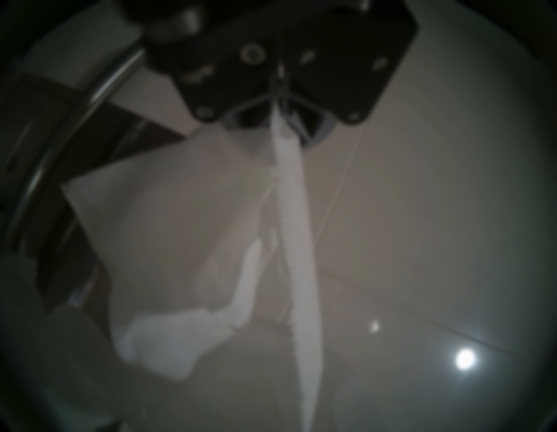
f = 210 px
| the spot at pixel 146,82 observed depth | 30.2 centimeters |
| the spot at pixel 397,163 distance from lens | 30.7 centimeters |
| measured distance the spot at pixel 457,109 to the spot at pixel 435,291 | 36.5 centimeters |
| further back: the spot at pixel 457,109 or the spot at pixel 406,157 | The spot at pixel 457,109 |
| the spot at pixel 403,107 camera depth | 33.9 centimeters |
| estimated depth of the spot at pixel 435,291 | 26.5 centimeters |
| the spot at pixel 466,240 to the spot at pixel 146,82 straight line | 57.0 centimeters |
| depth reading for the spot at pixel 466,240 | 29.0 centimeters |
